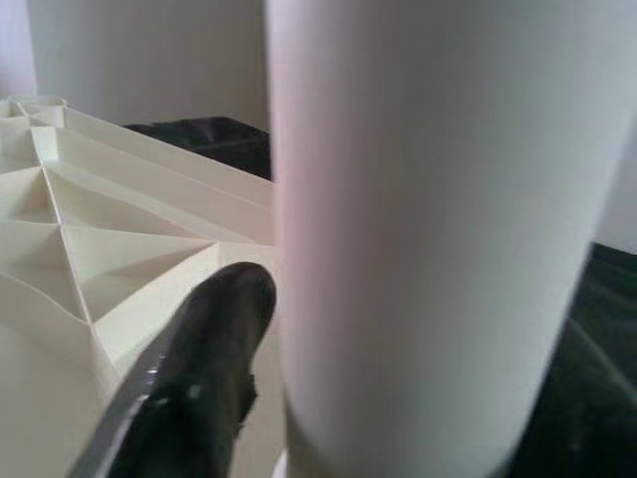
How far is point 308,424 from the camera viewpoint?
0.198 feet

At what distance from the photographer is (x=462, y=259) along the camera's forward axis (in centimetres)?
5.1

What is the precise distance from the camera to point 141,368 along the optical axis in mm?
61

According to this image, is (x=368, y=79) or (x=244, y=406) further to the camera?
(x=244, y=406)

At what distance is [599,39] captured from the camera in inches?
1.71

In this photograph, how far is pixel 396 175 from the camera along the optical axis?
0.05 meters

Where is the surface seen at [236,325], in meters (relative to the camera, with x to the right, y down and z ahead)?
(-0.014, 0.016, 0.071)

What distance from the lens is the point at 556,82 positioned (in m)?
0.04

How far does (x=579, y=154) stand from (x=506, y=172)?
0.43 inches

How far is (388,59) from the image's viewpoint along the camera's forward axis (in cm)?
4.3

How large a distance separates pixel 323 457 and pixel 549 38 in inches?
2.43

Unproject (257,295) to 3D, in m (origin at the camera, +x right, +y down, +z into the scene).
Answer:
(-0.012, 0.012, 0.081)

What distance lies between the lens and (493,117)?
1.74 inches

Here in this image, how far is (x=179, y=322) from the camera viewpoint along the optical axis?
0.07 meters

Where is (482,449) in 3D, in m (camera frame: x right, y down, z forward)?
(0.023, 0.031, 0.057)

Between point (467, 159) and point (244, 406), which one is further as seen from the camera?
point (244, 406)

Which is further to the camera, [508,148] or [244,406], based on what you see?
[244,406]

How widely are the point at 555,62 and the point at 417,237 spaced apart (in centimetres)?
2.4
